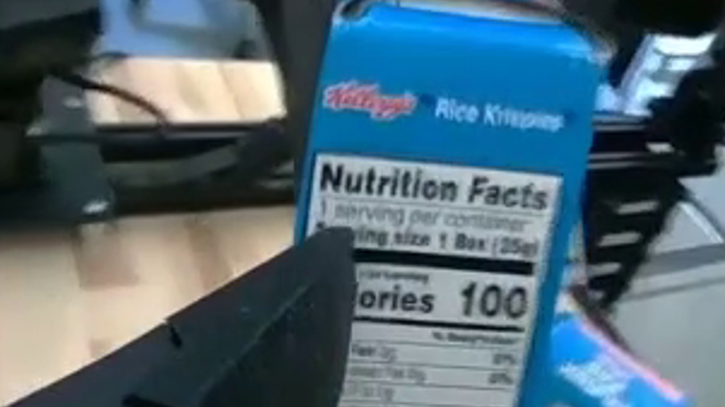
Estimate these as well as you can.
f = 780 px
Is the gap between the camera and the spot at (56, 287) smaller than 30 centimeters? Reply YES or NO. NO
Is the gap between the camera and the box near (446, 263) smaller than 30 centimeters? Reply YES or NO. YES
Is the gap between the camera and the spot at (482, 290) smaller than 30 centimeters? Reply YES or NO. YES
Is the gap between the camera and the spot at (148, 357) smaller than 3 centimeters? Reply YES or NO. NO
